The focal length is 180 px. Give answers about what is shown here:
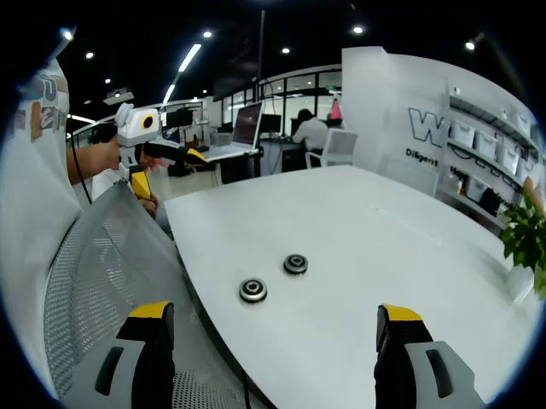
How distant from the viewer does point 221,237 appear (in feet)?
1.24

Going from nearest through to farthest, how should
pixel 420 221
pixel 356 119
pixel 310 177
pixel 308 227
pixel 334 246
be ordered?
1. pixel 334 246
2. pixel 308 227
3. pixel 420 221
4. pixel 310 177
5. pixel 356 119

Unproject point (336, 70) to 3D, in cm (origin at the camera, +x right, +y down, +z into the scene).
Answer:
(115.5, -276.6, 241.5)

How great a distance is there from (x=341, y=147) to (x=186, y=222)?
5.812 ft

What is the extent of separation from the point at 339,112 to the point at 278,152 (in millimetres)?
1197

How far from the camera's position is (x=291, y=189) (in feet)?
2.10

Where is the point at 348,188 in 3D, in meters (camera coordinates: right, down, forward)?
(0.299, -0.116, 0.688)

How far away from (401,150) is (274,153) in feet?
5.56

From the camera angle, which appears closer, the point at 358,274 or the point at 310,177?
the point at 358,274

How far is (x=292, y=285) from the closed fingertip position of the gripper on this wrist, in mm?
161

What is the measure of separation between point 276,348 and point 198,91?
5.36 meters

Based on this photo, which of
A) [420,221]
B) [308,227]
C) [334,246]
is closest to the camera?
[334,246]

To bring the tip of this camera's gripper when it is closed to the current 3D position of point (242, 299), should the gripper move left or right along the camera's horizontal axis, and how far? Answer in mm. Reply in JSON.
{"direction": "left", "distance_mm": 52}

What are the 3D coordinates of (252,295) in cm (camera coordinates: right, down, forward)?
(-3.3, 11.1, 24.0)

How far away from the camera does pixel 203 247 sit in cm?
34.6

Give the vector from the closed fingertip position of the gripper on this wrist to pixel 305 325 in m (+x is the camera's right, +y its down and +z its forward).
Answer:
(0.038, 0.087, 0.088)

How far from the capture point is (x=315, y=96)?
9.958 feet

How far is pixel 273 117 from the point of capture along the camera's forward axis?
2436 millimetres

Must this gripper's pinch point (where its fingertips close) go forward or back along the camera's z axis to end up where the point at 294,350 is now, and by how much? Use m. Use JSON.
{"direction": "forward", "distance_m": 0.055}

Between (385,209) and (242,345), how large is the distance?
59.0cm

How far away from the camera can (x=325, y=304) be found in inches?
9.62

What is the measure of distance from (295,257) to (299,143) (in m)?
2.04

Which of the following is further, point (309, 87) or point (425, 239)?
point (309, 87)

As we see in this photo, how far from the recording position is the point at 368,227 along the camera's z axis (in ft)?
1.43

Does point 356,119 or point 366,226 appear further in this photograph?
point 356,119

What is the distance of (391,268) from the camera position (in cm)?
30.5

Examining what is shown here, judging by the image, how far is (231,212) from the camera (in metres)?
0.48
